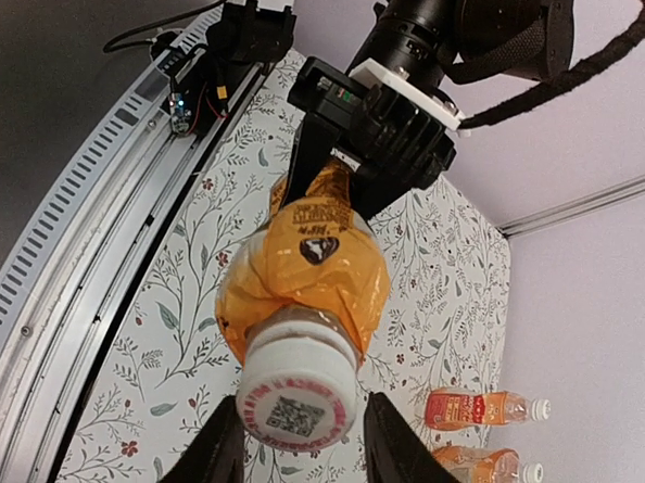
how far should the hand go to the side and up or down to be in front of the white cap near <295, 395>
No need to be exact.

0 centimetres left, 2 centimetres up

